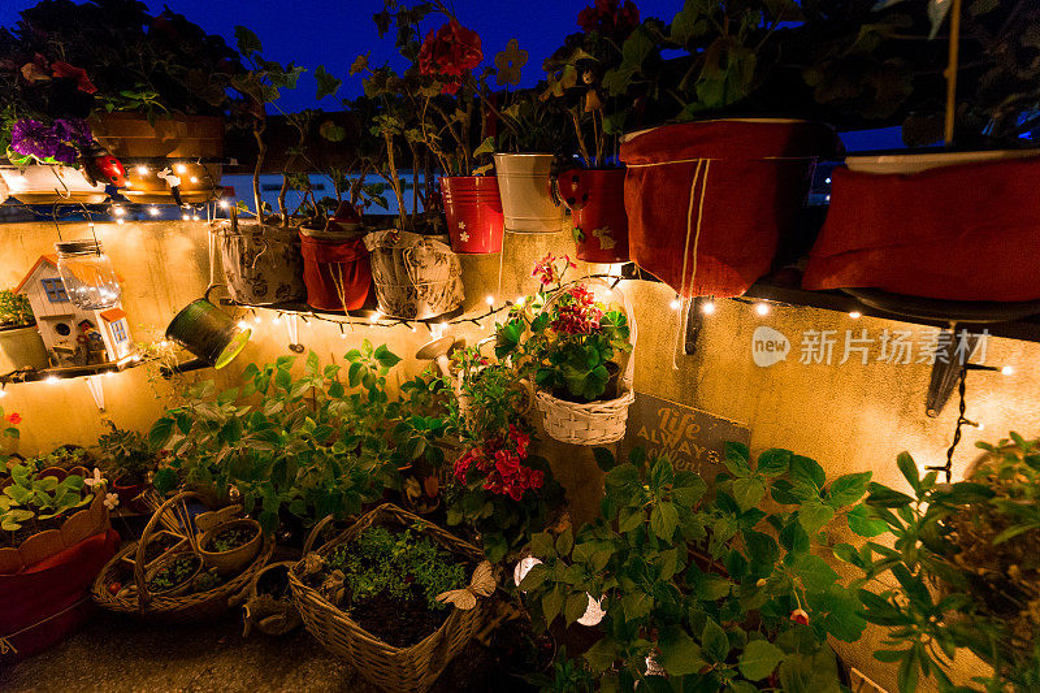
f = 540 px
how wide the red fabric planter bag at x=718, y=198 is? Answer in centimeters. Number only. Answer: 29.0
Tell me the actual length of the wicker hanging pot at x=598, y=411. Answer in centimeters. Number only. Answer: 25.9
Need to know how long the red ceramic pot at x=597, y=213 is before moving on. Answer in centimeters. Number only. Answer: 14.9
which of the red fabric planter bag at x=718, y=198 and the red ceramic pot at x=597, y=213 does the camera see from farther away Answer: red ceramic pot
